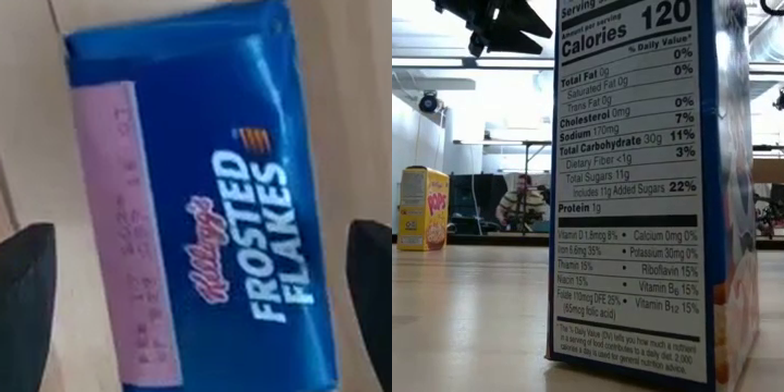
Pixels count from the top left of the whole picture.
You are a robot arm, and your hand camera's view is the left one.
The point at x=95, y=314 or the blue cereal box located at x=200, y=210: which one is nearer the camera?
the blue cereal box located at x=200, y=210

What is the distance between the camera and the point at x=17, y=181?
roughly 23.3 cm

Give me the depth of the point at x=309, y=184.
roughly 11.3 cm

